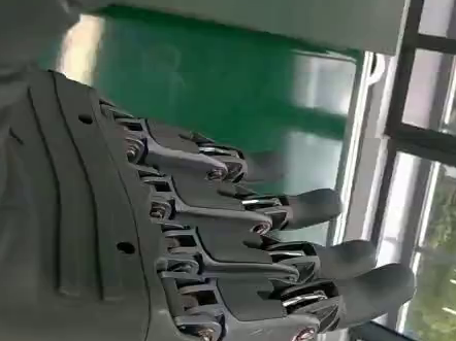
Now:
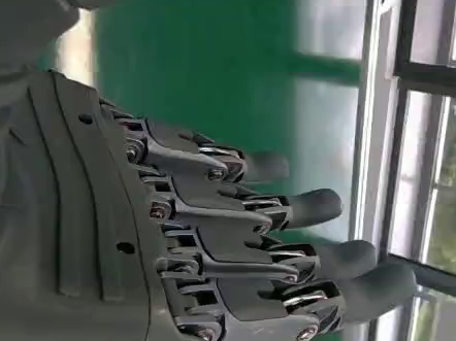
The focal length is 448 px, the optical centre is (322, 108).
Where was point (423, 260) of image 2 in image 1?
[401, 325]
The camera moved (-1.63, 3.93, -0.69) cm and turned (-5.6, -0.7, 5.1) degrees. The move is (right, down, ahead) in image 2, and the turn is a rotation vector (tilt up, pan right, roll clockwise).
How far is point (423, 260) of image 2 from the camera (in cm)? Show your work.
Same point in image 1: (401, 325)
Lens distortion: small
Corrected for the turn = (401, 325) rotated by (5.6, 0.7, -5.1) degrees = (420, 266)
Shift in y = 266 - 260 = 6 px, too small to triangulate
Depth ~ 267.2 cm
